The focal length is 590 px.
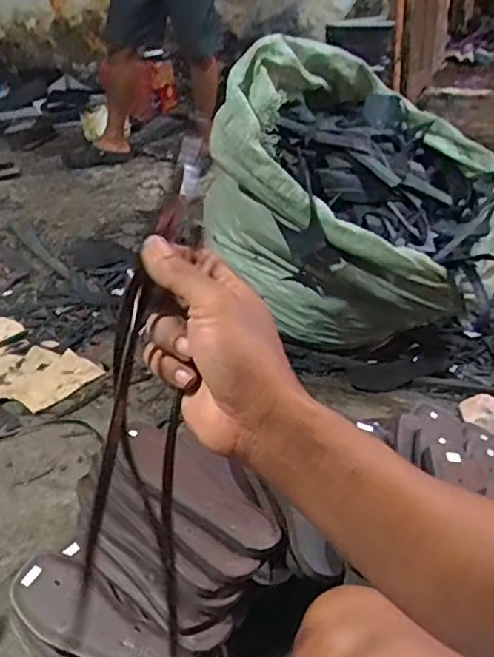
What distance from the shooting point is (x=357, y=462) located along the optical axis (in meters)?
0.32

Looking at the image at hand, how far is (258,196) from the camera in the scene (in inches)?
39.43

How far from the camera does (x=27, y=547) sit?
2.814 ft

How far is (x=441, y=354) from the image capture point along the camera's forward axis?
1264mm

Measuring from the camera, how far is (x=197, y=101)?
2111mm

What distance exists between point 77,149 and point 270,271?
1.42 m

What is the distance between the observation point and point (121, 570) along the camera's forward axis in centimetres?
69.1

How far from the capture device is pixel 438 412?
35.35 inches

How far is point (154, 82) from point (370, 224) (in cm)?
192.3

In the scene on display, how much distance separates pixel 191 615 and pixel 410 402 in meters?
0.61

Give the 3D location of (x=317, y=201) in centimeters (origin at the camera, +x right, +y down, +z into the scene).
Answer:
(11.4, -20.5, 96.2)

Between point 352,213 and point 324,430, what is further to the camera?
point 352,213

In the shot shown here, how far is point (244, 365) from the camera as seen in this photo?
12.18 inches

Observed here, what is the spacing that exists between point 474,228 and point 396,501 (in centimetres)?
88.7

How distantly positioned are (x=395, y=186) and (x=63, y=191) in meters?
1.42

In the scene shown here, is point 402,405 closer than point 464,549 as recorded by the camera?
No

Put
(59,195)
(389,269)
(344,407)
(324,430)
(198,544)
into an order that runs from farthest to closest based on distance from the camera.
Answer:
(59,195)
(344,407)
(389,269)
(198,544)
(324,430)

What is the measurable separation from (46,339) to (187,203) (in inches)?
25.66

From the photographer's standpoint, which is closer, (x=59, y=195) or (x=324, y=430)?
(x=324, y=430)

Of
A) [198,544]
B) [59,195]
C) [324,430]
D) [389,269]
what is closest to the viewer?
[324,430]

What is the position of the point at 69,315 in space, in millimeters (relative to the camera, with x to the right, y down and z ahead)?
(-403, -28, 1355)

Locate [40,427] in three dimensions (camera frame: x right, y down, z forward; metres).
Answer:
(-0.381, 0.183, 1.090)

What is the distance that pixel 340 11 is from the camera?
2145 mm
